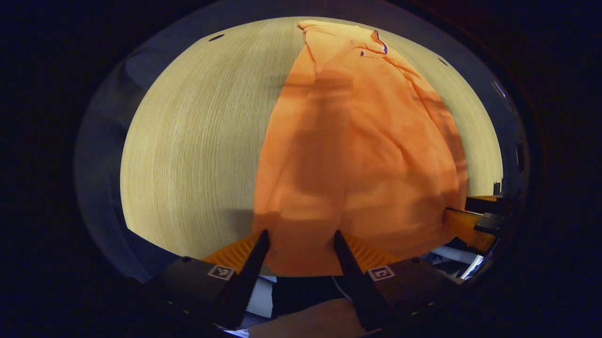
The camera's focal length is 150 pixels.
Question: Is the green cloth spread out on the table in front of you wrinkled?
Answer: The cloth is orange rather than green, and it does have some wrinkles.

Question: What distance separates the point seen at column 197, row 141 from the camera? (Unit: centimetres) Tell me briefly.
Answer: About 15.1 centimeters from the camera.

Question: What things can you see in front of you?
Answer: Orange garment, wooden tabletop, black and orange gripper fingers

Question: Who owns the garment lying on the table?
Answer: I can't tell who owns it from this photo.

